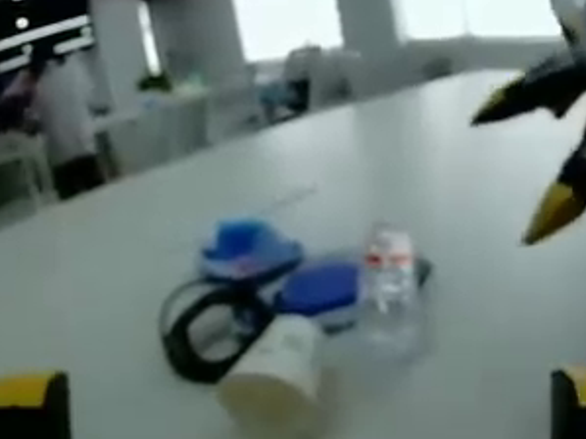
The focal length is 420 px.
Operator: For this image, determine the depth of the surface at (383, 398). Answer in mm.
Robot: 301 mm.
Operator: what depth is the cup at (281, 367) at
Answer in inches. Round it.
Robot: 11 in.
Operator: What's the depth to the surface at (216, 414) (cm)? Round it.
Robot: 32 cm.
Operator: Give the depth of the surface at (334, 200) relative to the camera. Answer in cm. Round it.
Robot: 69 cm.
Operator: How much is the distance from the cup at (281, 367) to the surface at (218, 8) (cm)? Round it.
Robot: 537 cm.
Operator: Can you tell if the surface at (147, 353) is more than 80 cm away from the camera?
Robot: No.
